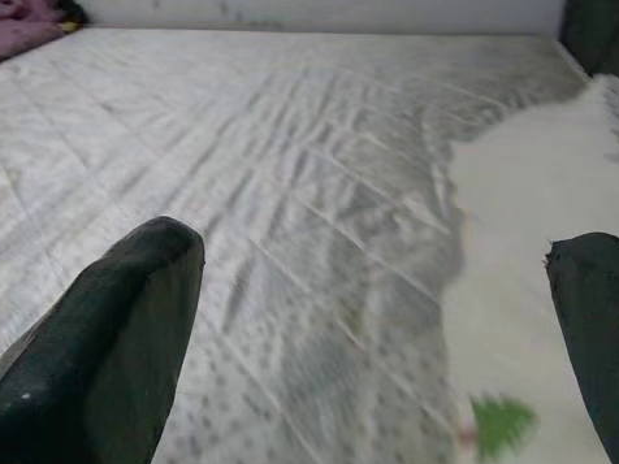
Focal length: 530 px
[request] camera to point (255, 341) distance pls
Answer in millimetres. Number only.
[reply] 491
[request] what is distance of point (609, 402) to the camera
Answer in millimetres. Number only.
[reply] 82
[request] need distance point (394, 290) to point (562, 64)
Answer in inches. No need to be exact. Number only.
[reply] 32
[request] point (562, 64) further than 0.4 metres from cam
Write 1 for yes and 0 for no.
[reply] 1
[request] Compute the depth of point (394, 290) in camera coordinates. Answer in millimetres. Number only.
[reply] 546
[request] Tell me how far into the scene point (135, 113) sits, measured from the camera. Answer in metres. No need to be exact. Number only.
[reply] 0.96
